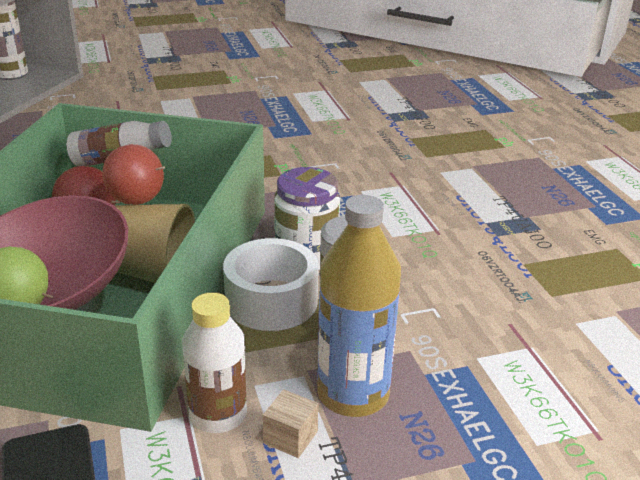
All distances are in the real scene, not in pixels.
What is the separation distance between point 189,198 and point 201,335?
393mm

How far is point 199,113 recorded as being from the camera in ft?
4.067

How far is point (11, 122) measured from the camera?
3.929 feet

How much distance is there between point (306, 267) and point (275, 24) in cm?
92.7

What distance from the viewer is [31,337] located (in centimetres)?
64.7

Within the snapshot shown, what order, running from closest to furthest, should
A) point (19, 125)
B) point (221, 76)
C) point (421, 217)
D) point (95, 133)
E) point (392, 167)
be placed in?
point (95, 133), point (421, 217), point (392, 167), point (19, 125), point (221, 76)

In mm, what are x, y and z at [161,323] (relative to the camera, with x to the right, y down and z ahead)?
(-135, 71, 670)

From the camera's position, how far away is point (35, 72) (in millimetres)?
1343

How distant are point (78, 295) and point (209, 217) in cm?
14.5

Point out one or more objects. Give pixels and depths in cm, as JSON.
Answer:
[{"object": "bowl", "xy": [70, 244], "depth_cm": 81.7}]

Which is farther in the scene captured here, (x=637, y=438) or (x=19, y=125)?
(x=19, y=125)

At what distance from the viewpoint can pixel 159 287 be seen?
0.655 m

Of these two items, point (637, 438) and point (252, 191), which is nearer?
point (637, 438)

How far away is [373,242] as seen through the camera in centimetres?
62.1

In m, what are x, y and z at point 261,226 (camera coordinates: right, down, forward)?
(-0.072, -0.017, 0.963)

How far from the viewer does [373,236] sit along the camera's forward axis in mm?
621

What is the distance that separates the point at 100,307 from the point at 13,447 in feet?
0.647

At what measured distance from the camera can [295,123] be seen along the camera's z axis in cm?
121.6
